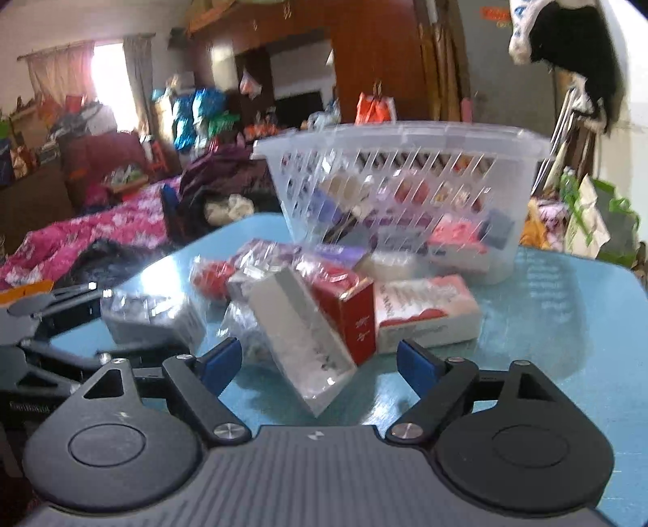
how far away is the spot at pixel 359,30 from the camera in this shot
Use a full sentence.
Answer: The camera is separated from the spot at pixel 359,30 by 1.899 metres.
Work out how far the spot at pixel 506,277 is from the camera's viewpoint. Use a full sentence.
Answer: In this image, the depth of the spot at pixel 506,277 is roughly 0.239 metres.
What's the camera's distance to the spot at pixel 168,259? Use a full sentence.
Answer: The camera is separated from the spot at pixel 168,259 by 0.392 metres.
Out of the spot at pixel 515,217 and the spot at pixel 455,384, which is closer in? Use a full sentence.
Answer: In the comparison between the spot at pixel 515,217 and the spot at pixel 455,384, the closer to the camera is the spot at pixel 455,384.
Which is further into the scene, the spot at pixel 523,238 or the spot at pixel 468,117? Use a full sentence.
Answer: Checking the spot at pixel 523,238 against the spot at pixel 468,117, the farther from the camera turns out to be the spot at pixel 468,117.
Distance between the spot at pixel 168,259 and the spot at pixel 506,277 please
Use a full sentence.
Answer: The spot at pixel 168,259 and the spot at pixel 506,277 are 0.416 metres apart.
